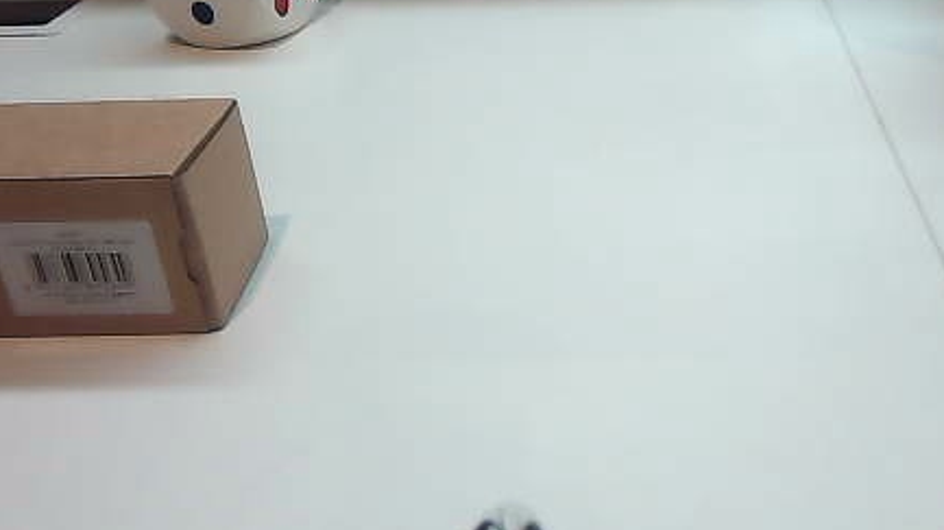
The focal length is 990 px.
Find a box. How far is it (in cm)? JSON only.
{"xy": [73, 217], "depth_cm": 34.9}
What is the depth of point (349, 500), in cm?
29.7
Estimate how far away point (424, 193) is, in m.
0.455
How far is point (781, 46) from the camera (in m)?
0.590
